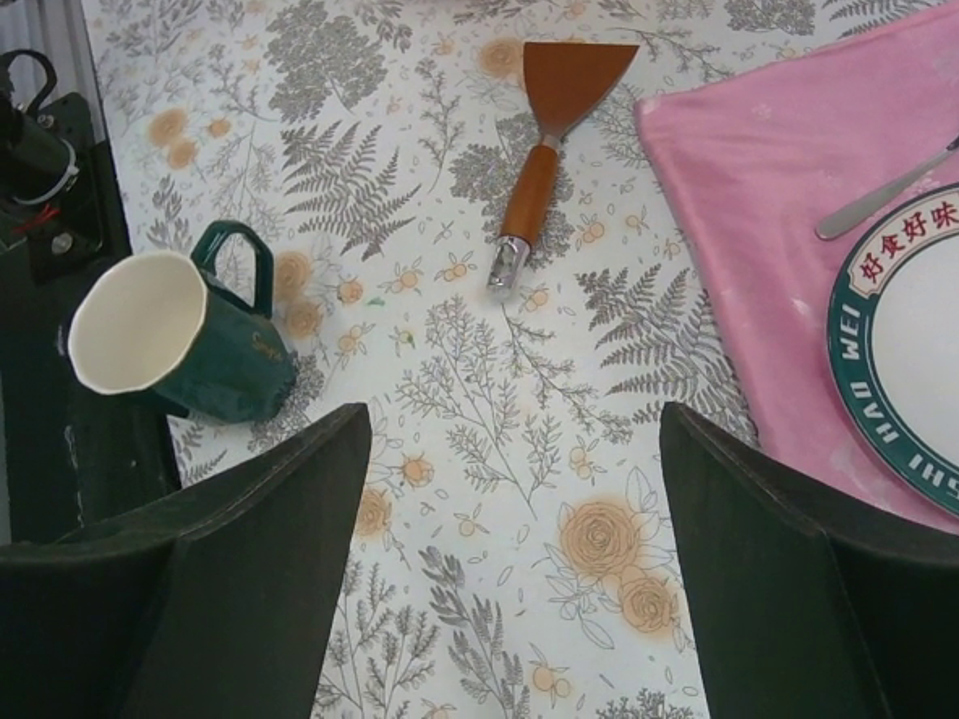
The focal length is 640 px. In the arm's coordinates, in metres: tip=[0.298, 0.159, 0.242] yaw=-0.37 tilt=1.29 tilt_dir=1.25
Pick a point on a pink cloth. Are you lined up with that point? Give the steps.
Pink cloth: at (757, 153)
Going straight down, the gripper lands at: (598, 533)
Gap right in the picture ≈ 0.115 m
Gap up in the picture ≈ 0.231 m
Picture right, in the arm's axes = (cos(yaw), sin(yaw)) = (cos(-0.37), sin(-0.37)) = (0.932, -0.362)
Picture up, in the arm's axes = (-sin(yaw), cos(yaw)) = (0.362, 0.932)
Move = gap right · picture right + gap up · picture up = 0.115 · (0.932, -0.362) + 0.231 · (0.362, 0.932) = (0.191, 0.174) m
Target = tip + move = (0.298, 0.159) + (0.191, 0.174) = (0.489, 0.333) m
Distance to move = √(0.191² + 0.174²) = 0.258 m
Lined up (within 0.02 m)? 0.258 ≥ 0.02, so no
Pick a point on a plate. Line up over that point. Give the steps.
Plate: at (933, 297)
Going straight down, the gripper lands at: (598, 533)
Gap right in the picture ≈ 0.193 m
Gap up in the picture ≈ 0.119 m
Picture right, in the arm's axes = (cos(yaw), sin(yaw)) = (cos(-0.37), sin(-0.37)) = (0.932, -0.362)
Picture up, in the arm's axes = (-sin(yaw), cos(yaw)) = (0.362, 0.932)
Move = gap right · picture right + gap up · picture up = 0.193 · (0.932, -0.362) + 0.119 · (0.362, 0.932) = (0.223, 0.041) m
Target = tip + move = (0.298, 0.159) + (0.223, 0.041) = (0.521, 0.200) m
Distance to move = √(0.223² + 0.041²) = 0.227 m
Lined up before moving (within 0.02 m)? 0.227 ≥ 0.02, so no
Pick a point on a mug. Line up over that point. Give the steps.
Mug: at (159, 334)
Going straight down, the gripper lands at: (598, 533)
Gap right in the picture ≈ -0.228 m
Gap up in the picture ≈ 0.100 m
Picture right, in the arm's axes = (cos(yaw), sin(yaw)) = (cos(-0.37), sin(-0.37)) = (0.932, -0.362)
Picture up, in the arm's axes = (-sin(yaw), cos(yaw)) = (0.362, 0.932)
Move = gap right · picture right + gap up · picture up = -0.228 · (0.932, -0.362) + 0.100 · (0.362, 0.932) = (-0.176, 0.176) m
Target = tip + move = (0.298, 0.159) + (-0.176, 0.176) = (0.122, 0.335) m
Distance to move = √((-0.176)² + 0.176²) = 0.249 m
Lined up before moving (within 0.02 m)? 0.249 ≥ 0.02, so no
